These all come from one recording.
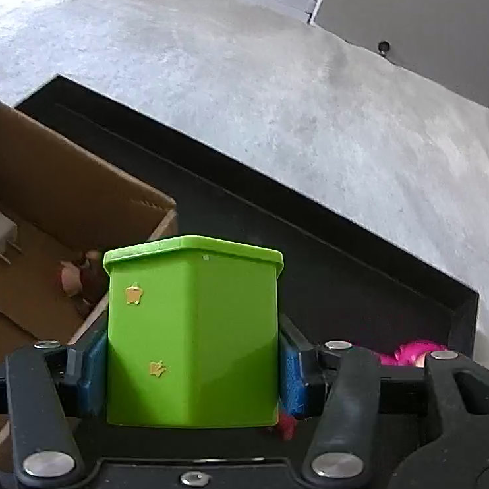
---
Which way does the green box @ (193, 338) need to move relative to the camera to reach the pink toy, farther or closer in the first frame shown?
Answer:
farther
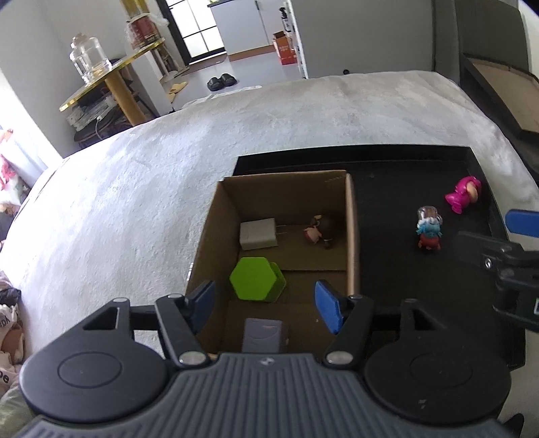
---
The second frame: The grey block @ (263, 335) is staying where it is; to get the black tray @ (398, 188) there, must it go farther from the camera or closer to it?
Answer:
closer
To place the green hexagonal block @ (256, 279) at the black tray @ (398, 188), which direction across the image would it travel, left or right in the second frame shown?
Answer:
right
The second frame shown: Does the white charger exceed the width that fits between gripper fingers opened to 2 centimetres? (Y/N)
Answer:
Y
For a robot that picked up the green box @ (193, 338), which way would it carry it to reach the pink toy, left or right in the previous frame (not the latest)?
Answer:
right
